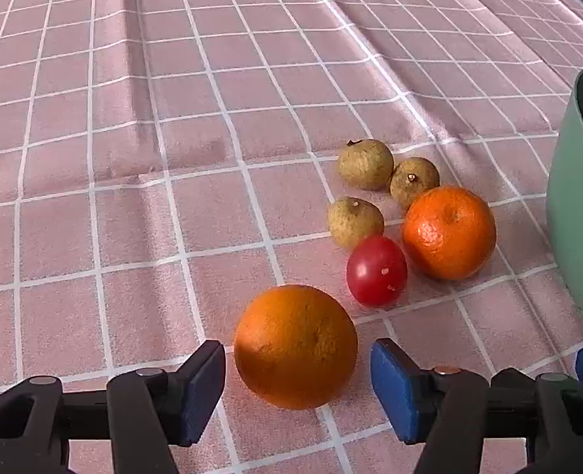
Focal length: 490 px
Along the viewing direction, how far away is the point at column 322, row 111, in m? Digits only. 0.282
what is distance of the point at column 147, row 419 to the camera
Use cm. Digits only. 8.1
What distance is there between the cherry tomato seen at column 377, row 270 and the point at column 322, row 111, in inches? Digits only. 5.0
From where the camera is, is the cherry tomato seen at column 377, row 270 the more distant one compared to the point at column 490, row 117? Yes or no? no
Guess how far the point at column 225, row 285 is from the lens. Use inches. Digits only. 8.0
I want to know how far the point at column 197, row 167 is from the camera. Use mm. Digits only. 242
